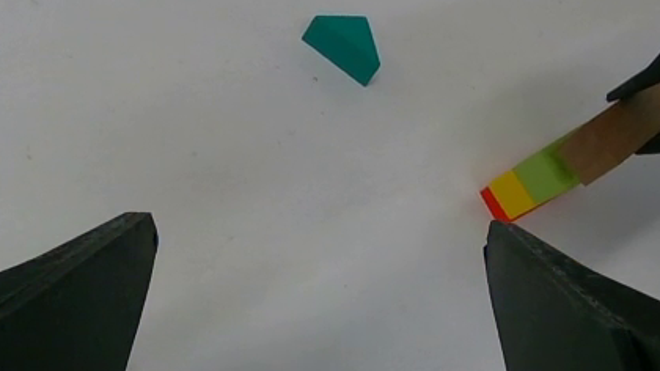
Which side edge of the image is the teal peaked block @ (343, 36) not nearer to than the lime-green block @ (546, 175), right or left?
Right.
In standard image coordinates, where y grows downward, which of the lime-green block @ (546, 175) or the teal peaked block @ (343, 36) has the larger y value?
The lime-green block.
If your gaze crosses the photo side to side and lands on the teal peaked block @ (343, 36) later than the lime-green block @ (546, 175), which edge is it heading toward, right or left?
Left.
